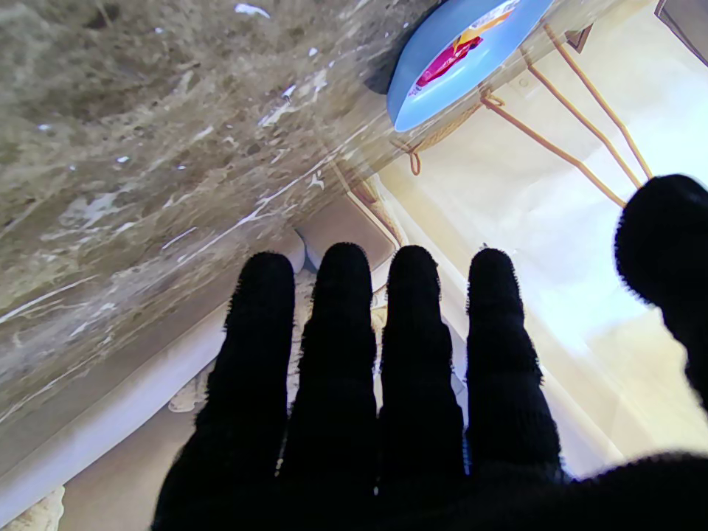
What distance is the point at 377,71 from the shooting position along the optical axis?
241 millimetres

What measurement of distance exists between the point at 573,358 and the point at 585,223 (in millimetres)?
192

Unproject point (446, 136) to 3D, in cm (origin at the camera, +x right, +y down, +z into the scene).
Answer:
(13.6, -18.8, 57.4)

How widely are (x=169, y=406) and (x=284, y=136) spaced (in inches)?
16.34

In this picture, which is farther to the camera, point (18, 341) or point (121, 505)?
point (121, 505)

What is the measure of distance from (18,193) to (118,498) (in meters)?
0.46

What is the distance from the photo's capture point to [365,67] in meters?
0.23

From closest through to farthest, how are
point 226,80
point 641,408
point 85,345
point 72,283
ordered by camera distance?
point 226,80, point 72,283, point 85,345, point 641,408

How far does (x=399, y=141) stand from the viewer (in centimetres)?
47.1

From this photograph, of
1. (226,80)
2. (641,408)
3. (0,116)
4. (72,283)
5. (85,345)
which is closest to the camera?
(0,116)

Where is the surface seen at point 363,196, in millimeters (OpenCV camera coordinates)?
(16, -94, 551)

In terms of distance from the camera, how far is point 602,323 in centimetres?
51.8

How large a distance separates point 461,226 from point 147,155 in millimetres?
441

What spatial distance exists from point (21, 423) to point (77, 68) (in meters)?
0.48

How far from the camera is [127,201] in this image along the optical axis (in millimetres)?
201

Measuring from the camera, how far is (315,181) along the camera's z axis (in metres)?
0.38

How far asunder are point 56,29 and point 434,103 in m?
0.28

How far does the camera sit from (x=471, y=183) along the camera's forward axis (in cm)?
55.9

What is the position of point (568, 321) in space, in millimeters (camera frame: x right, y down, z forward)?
(293, 76, 519)

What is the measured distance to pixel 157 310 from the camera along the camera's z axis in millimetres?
431

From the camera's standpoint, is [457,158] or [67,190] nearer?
[67,190]

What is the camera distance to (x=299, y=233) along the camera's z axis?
0.54 m

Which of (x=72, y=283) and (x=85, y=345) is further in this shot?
(x=85, y=345)
